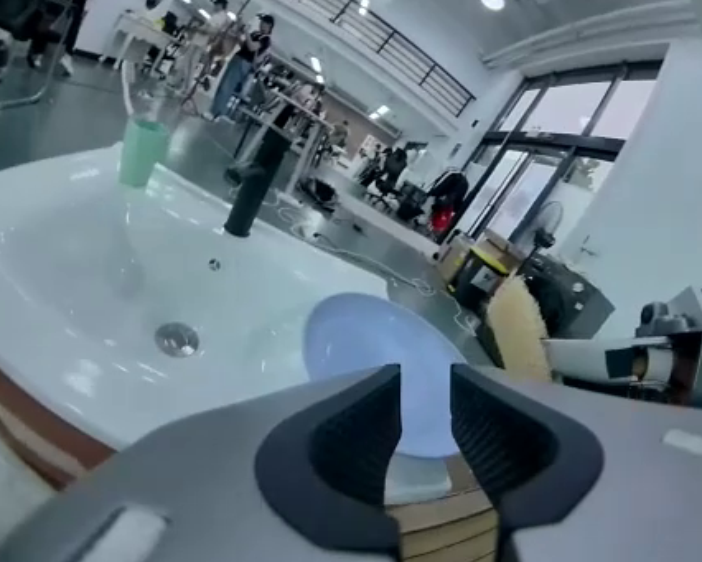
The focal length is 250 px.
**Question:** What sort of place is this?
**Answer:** A large indoor workshop or lab

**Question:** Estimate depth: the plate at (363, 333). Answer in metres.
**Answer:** 0.34 meters

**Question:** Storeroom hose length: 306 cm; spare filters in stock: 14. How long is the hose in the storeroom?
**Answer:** The hose in the storeroom is 306 cm long.

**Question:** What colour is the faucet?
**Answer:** Black

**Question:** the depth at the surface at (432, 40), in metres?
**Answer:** 3.51 meters

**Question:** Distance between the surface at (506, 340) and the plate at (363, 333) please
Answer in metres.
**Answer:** 0.20 meters

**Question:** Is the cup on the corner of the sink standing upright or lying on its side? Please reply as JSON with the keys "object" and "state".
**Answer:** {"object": "cup", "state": "upright"}

